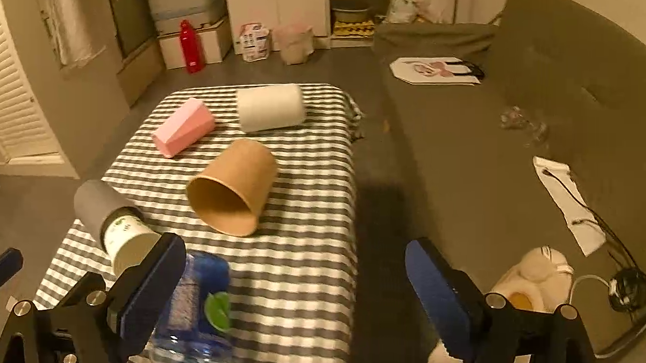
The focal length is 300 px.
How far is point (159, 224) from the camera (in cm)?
35.0
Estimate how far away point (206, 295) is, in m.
0.22
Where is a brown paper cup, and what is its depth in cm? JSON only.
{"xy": [231, 206], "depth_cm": 36.2}
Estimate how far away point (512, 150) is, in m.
0.68
